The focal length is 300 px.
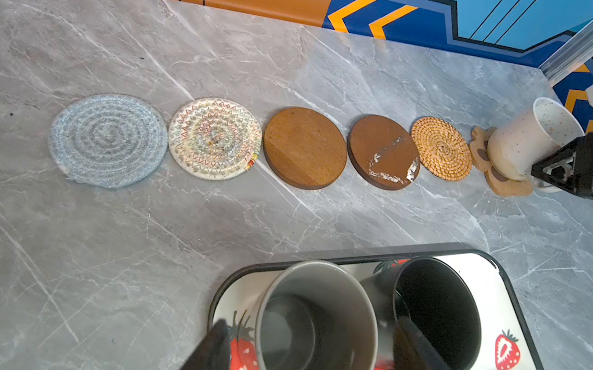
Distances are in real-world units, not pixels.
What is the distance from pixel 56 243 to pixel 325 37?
439mm

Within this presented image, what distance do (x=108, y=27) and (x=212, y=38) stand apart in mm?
126

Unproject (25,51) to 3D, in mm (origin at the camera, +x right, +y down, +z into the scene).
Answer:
(-300, -140, 346)

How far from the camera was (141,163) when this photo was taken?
320 mm

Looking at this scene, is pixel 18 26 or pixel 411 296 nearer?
pixel 411 296

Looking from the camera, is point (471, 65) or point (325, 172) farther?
point (471, 65)

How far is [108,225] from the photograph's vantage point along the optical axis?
0.975 feet

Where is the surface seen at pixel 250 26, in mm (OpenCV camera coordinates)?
(-70, -230, 458)

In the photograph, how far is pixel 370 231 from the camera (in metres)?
0.367

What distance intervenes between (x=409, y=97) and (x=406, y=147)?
0.115m

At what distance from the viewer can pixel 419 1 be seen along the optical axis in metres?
0.512

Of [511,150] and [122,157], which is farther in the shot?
[511,150]

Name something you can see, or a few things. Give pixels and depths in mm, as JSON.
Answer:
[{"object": "paw-print coaster", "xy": [500, 182], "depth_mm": 453}]

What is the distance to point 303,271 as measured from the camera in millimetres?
221

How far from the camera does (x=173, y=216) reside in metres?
0.315

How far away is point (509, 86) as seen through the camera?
59.0 cm

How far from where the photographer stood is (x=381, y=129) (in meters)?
0.425

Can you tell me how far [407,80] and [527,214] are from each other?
0.903 feet
